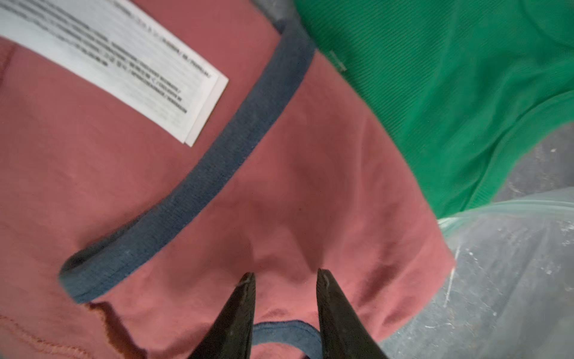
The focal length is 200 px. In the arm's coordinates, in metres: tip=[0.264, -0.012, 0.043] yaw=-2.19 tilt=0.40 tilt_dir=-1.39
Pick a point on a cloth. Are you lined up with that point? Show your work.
Cloth: pixel (459, 71)
Spot straight below the gripper: (283, 281)
Gap right in the picture ≈ 0.109 m
Gap up in the picture ≈ 0.101 m
Picture right, in the arm's axes = (cos(yaw), sin(yaw)) = (cos(-2.19), sin(-2.19)) = (-0.580, -0.814)
Picture up, in the arm's axes = (-sin(yaw), cos(yaw)) = (0.814, -0.580)
Move = gap right × picture right + gap up × picture up = 0.109 × (-0.580, -0.814) + 0.101 × (0.814, -0.580) = (0.019, -0.147) m
Goal = tip + move = (0.264, -0.012) + (0.019, -0.147) = (0.283, -0.159) m
Length of the move = √(0.019² + (-0.147)²) = 0.148 m
Lined up (within 0.02 m)? 0.148 ≥ 0.02, so no
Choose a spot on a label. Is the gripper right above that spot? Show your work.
Label: pixel (100, 38)
Spot straight below the gripper: (283, 281)
Gap right in the picture ≈ -0.065 m
Gap up in the picture ≈ 0.098 m
Picture right, in the arm's axes = (cos(yaw), sin(yaw)) = (cos(-2.19), sin(-2.19)) = (-0.580, -0.814)
Picture up, in the arm's axes = (-sin(yaw), cos(yaw)) = (0.814, -0.580)
Move = gap right × picture right + gap up × picture up = -0.065 × (-0.580, -0.814) + 0.098 × (0.814, -0.580) = (0.117, -0.004) m
Goal = tip + move = (0.264, -0.012) + (0.117, -0.004) = (0.381, -0.016) m
Length of the move = √(0.117² + (-0.004)²) = 0.117 m
Lined up (within 0.02 m)? 0.117 ≥ 0.02, so no
